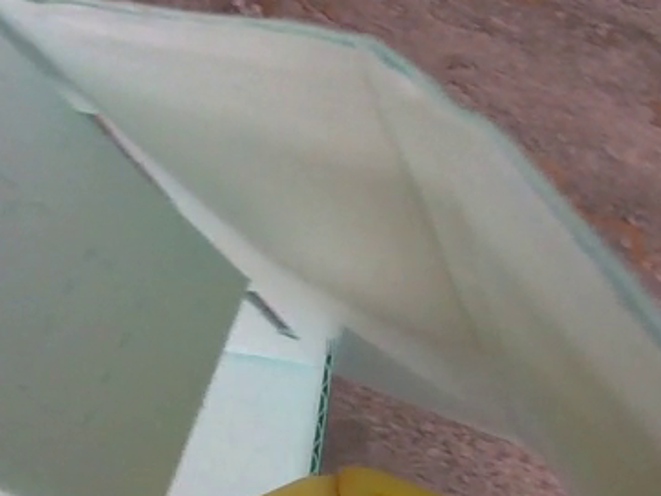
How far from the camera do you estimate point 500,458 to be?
18.4 cm

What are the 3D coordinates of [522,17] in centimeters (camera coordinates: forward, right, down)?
(19.0, 5.1, -6.2)

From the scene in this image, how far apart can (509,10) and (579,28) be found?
19mm

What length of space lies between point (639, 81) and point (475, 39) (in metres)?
0.04

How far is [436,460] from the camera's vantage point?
18.8 centimetres

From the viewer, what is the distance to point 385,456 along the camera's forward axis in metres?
0.19

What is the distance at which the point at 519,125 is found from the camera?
0.19 meters

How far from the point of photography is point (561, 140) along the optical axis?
0.18m

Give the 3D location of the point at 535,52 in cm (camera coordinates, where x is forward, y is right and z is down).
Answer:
(18.8, 5.4, -5.2)

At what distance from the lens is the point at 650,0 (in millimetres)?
181

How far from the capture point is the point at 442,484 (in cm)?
18.7

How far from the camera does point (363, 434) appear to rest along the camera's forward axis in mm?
194

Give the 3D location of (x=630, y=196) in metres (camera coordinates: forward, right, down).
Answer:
(0.179, 0.075, -0.013)

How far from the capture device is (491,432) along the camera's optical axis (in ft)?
0.59
